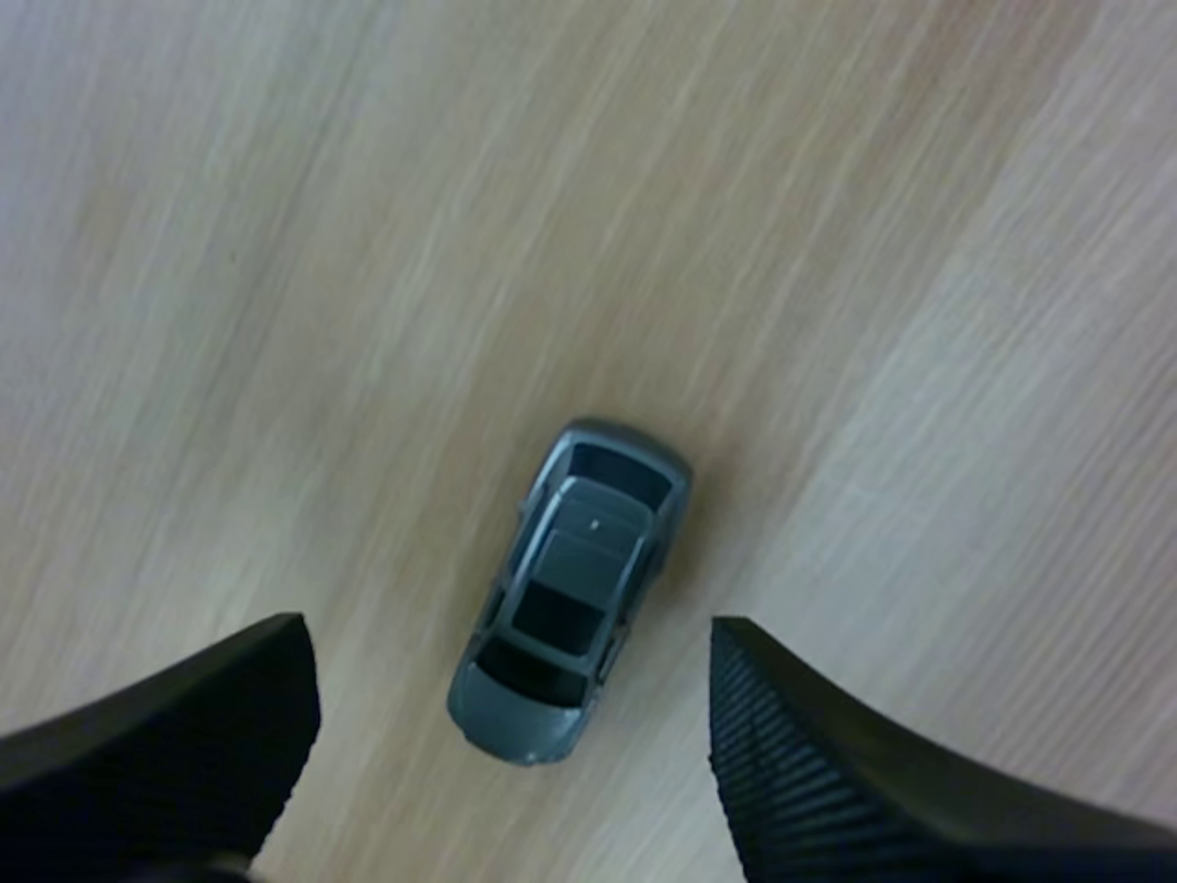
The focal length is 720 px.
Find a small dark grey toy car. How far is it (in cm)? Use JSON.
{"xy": [602, 510], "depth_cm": 12.2}
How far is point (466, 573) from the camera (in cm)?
14.7
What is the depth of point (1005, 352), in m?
0.13
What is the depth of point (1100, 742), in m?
0.15
